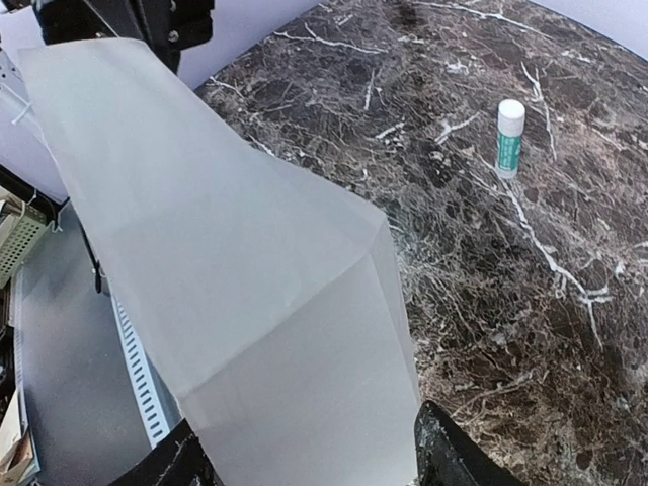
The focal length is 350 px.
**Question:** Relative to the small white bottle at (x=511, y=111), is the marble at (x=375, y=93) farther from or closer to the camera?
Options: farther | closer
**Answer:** farther

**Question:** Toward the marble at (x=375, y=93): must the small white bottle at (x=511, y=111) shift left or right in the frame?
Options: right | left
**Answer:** left

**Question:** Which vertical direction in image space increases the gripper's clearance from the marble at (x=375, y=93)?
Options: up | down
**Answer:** down

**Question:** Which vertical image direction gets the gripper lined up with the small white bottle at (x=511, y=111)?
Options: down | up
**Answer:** up

